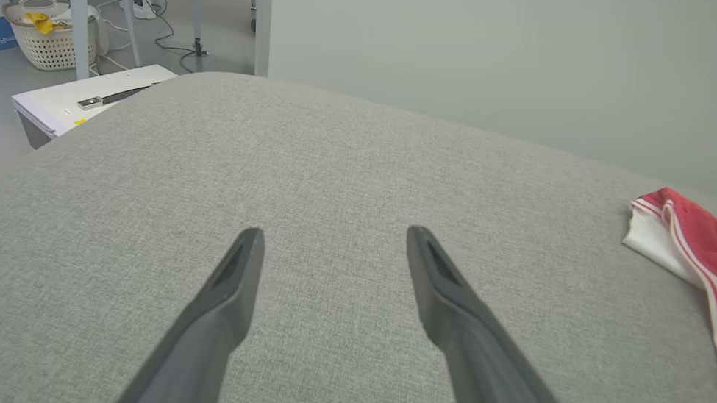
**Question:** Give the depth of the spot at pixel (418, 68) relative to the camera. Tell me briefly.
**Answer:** About 24.0 in.

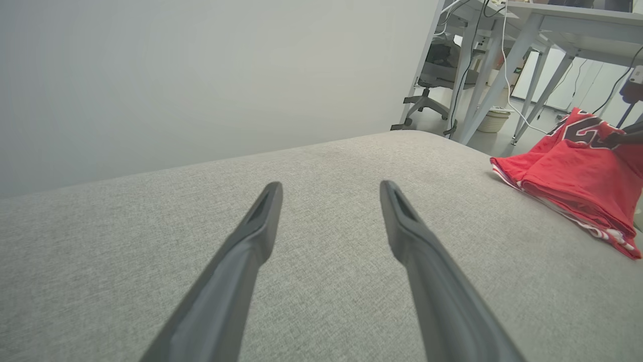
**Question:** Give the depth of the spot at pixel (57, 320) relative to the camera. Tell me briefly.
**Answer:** About 4.5 in.

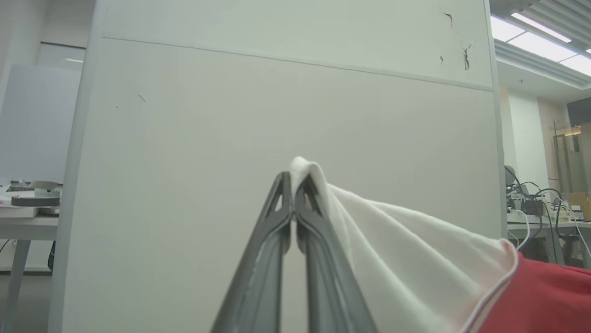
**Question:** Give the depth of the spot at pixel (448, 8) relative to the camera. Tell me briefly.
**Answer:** About 29.6 in.

